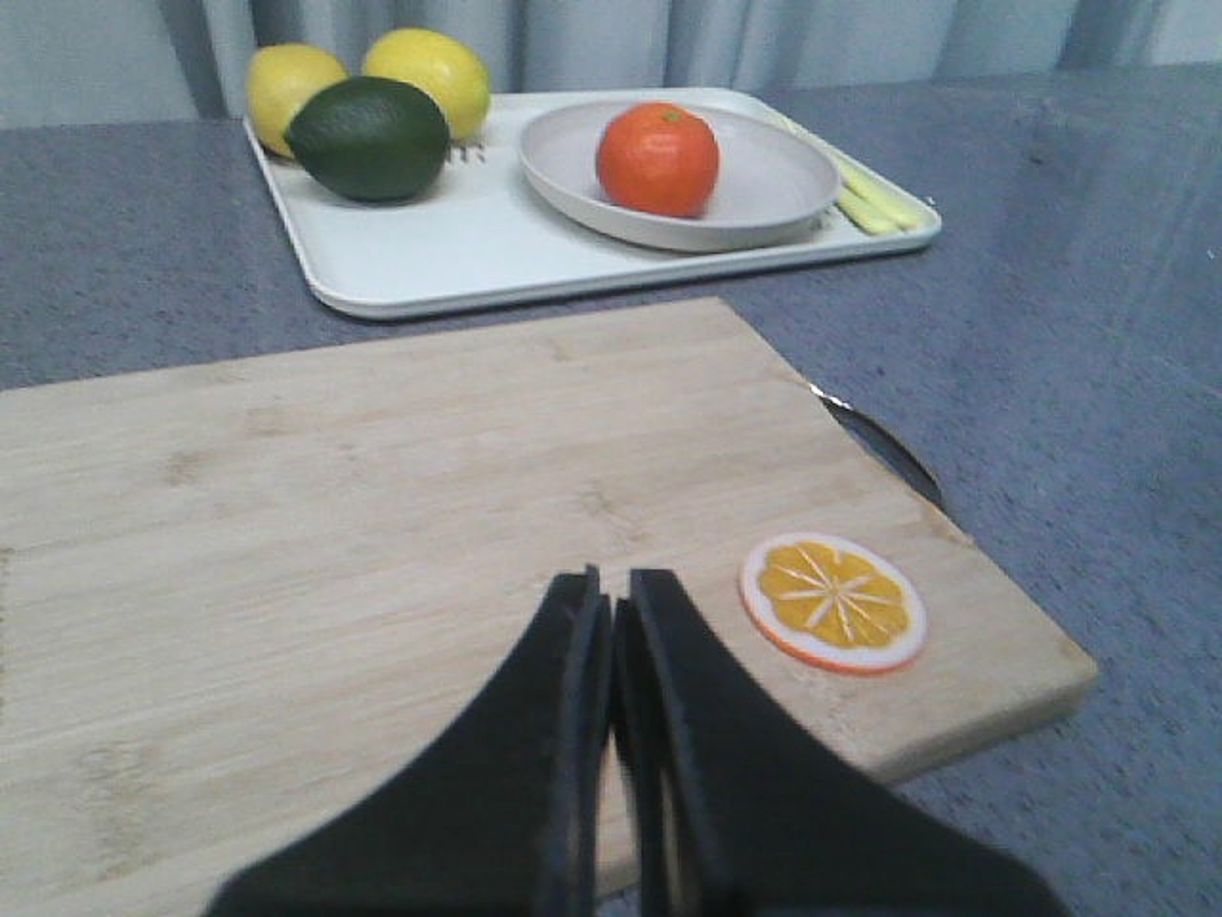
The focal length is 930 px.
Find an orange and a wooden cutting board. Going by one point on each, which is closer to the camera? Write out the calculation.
Orange: pixel (659, 157), depth ≈ 51.1 cm
Wooden cutting board: pixel (273, 562), depth ≈ 29.3 cm
Depths: 29.3 < 51.1
Closer: wooden cutting board
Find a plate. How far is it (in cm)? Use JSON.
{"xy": [778, 182], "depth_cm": 61.9}
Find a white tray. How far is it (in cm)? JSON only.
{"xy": [478, 243], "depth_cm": 51.2}
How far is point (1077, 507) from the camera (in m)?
0.376
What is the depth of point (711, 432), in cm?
36.9
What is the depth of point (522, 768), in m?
0.074
